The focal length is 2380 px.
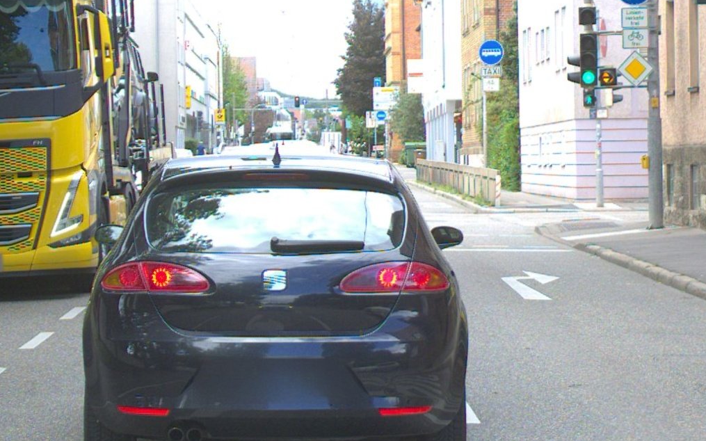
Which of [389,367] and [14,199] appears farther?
[14,199]

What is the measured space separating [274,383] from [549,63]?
52953 millimetres

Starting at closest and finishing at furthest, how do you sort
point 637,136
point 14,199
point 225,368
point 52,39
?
point 225,368
point 14,199
point 52,39
point 637,136

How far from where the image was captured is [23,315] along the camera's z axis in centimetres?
2208

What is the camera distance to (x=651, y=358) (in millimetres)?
17386

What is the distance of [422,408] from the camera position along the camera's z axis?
10101 mm

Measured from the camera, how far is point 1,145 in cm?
2386

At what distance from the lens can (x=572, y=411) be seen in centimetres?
1395

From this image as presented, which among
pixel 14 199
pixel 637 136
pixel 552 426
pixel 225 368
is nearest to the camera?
pixel 225 368

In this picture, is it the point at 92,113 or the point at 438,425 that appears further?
the point at 92,113

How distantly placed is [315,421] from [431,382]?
0.55 m

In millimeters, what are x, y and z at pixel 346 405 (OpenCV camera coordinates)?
(-26, 768, 10002)

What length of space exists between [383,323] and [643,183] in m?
42.4

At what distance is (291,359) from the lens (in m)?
9.94

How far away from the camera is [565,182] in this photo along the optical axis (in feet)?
192

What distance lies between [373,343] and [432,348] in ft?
0.85

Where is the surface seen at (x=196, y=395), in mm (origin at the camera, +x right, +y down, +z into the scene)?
(-650, 721, 9926)

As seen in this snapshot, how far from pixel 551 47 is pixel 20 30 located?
37369 mm

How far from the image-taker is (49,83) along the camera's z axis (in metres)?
23.9

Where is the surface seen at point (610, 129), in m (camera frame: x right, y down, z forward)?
(5.61, -1.98, 51.96)

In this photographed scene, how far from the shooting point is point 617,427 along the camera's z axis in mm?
13055

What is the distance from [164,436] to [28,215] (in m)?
14.2

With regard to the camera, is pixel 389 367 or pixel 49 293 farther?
pixel 49 293
